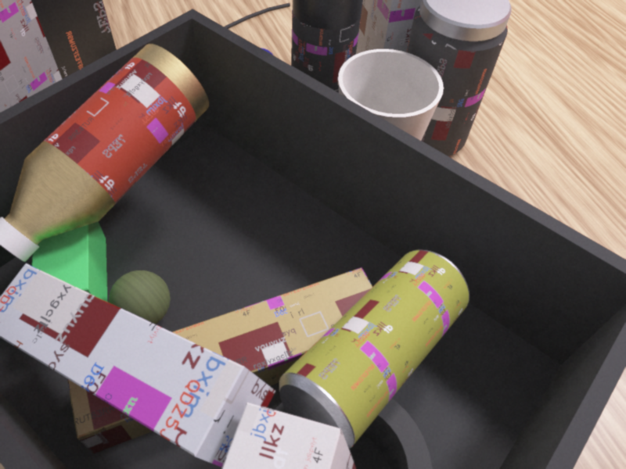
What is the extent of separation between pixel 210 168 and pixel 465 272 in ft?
0.814

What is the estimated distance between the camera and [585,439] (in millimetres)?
261

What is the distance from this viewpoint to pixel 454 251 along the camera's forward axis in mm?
409

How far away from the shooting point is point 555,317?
381mm

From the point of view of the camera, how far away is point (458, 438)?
37.3 centimetres

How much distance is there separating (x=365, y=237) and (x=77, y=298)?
24.4cm

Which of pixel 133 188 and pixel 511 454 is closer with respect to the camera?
pixel 511 454

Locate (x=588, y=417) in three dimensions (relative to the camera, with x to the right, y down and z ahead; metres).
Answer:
(0.135, 0.090, 0.267)

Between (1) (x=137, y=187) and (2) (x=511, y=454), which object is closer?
(2) (x=511, y=454)

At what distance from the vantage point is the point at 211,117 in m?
0.526

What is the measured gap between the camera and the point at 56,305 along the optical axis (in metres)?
0.307

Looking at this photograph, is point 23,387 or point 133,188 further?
point 133,188

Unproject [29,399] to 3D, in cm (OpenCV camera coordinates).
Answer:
(-19.5, 11.4, 37.5)

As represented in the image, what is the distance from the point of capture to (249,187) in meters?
0.497

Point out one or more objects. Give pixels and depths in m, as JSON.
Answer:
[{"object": "jar", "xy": [458, 61], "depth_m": 0.437}, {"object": "bottle", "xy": [102, 149], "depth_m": 0.359}, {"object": "box", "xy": [131, 363], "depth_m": 0.270}, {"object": "ball", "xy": [142, 295], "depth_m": 0.381}]

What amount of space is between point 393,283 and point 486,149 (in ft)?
0.877

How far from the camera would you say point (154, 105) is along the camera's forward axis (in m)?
0.374

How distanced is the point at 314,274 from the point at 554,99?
35.2cm
